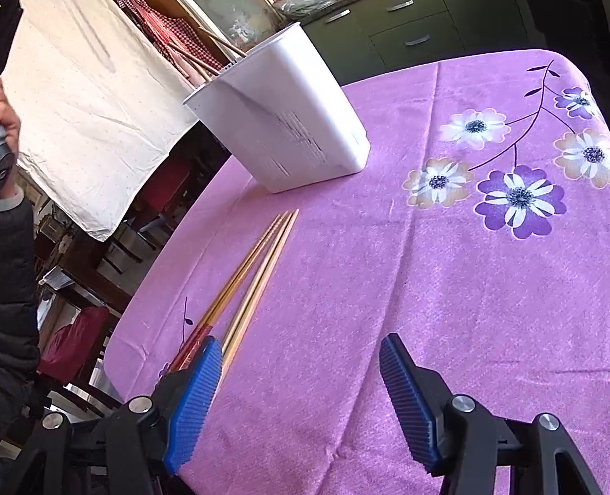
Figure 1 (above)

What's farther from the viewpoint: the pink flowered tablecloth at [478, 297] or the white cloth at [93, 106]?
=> the white cloth
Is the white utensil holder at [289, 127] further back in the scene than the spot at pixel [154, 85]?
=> nope
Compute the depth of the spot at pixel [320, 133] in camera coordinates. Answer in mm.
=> ~286 mm
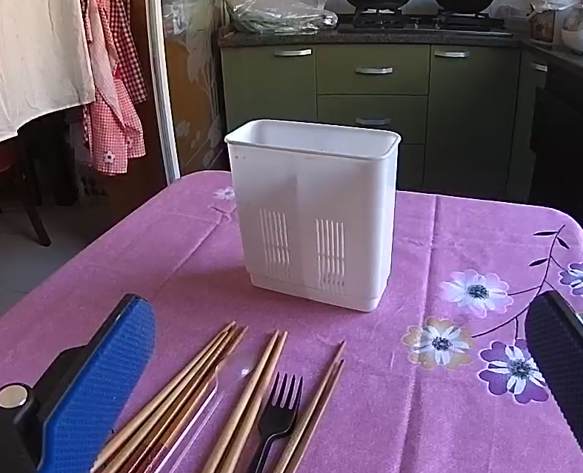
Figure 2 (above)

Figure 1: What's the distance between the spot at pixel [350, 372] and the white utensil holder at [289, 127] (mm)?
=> ~224 mm
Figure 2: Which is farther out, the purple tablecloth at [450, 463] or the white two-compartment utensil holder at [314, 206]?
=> the white two-compartment utensil holder
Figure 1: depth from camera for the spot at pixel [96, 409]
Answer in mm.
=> ~1525 mm
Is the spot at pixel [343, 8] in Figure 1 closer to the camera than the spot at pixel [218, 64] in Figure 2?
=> yep
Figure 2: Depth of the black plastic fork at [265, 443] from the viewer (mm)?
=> ~299 mm
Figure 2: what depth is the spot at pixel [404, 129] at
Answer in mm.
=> ~1856 mm
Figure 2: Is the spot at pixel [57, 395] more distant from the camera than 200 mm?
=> nope
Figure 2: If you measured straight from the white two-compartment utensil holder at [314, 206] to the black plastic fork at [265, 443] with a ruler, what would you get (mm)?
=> ~192 mm
